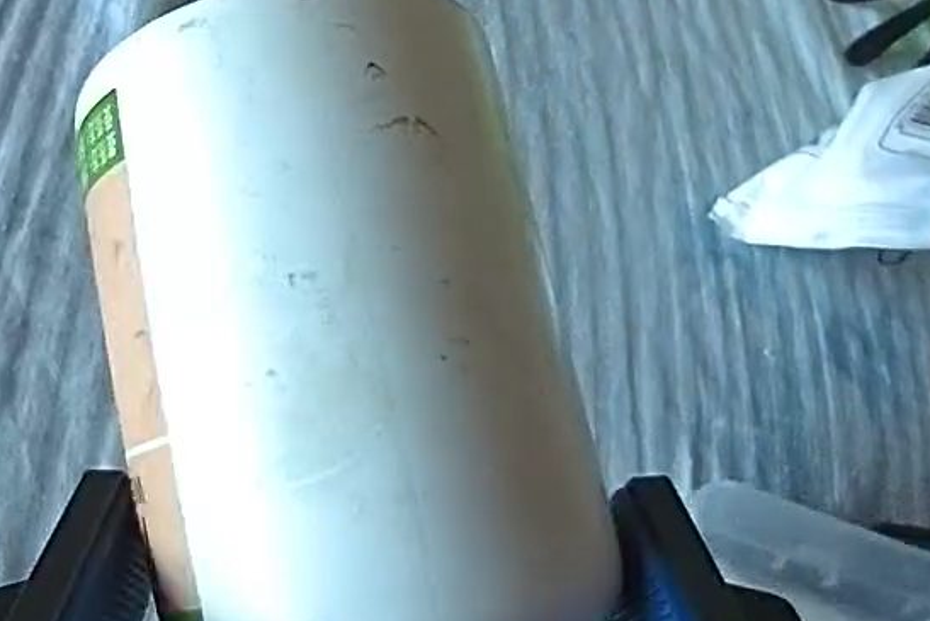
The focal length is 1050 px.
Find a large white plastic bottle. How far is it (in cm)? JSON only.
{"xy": [349, 409], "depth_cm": 9.2}
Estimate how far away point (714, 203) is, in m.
0.26
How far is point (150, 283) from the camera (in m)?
0.10
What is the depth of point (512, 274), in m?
0.10
